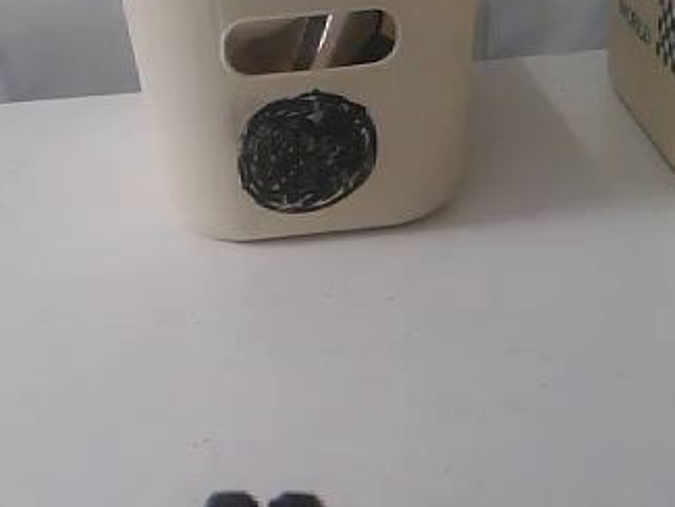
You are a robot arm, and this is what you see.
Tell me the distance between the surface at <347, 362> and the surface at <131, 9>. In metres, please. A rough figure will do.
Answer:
0.19m
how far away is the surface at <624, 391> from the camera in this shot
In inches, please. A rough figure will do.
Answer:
16in
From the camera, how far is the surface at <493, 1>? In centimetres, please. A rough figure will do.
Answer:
77cm
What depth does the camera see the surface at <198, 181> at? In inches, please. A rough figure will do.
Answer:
20in
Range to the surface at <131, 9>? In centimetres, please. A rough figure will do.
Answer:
46cm
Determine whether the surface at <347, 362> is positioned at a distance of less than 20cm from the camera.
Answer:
no
